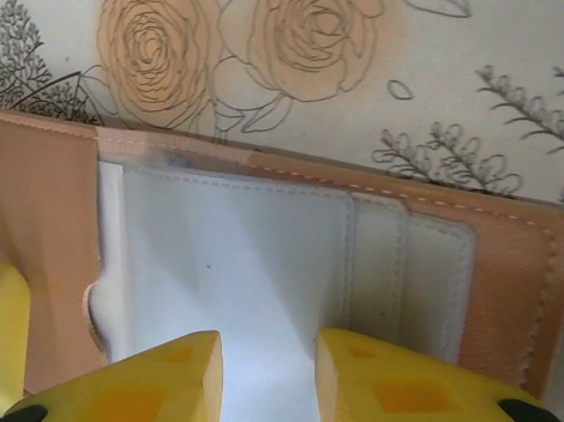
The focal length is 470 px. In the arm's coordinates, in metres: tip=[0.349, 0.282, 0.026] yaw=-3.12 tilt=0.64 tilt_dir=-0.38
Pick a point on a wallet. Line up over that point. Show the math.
Wallet: at (147, 239)
Spot straight below the gripper: (289, 334)
Offset right in the image ≈ -0.037 m
Offset up in the image ≈ 0.016 m
Image right, in the arm's axes = (cos(yaw), sin(yaw)) = (cos(-3.12), sin(-3.12)) = (-1.000, -0.022)
Image up, in the arm's axes = (-sin(yaw), cos(yaw)) = (0.022, -1.000)
Move = offset right × image right + offset up × image up = -0.037 × (-1.000, -0.022) + 0.016 × (0.022, -1.000) = (0.037, -0.015) m
Target = tip + move = (0.349, 0.282) + (0.037, -0.015) = (0.386, 0.267) m
Length of the move = √(0.037² + (-0.015)²) = 0.040 m
Lined up before moving (within 0.02 m)? 0.040 ≥ 0.02, so no
